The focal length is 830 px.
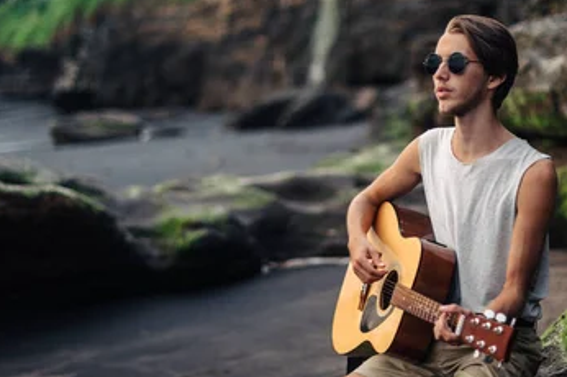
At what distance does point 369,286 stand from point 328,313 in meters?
3.36

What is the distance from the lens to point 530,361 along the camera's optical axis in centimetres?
258

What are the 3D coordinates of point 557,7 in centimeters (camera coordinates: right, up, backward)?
(290, 192, -854)

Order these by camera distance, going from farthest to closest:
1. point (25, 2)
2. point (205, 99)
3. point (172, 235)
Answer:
point (25, 2)
point (205, 99)
point (172, 235)

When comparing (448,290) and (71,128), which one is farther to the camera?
(71,128)

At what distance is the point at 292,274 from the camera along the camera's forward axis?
742 centimetres

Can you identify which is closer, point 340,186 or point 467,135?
point 467,135

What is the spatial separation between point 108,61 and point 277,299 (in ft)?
93.1

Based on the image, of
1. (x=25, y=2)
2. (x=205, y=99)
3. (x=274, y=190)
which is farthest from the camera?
(x=25, y=2)

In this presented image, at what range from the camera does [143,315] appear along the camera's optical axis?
21.5 feet

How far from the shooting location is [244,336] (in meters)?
5.85

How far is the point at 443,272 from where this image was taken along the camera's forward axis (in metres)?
2.58

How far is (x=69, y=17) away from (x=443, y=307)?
3781 cm

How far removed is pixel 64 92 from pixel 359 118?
1700 cm

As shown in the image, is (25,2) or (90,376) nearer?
(90,376)

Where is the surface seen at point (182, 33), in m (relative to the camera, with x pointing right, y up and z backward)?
(-3.99, 6.18, -33.55)

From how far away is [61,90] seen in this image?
112ft

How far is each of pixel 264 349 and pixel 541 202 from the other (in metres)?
3.39

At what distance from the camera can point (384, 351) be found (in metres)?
2.61

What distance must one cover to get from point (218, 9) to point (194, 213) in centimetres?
2640

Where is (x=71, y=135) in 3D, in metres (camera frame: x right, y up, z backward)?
(-5.09, 1.29, -20.64)

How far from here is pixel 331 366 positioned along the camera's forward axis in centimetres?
505

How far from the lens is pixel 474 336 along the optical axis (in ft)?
7.51
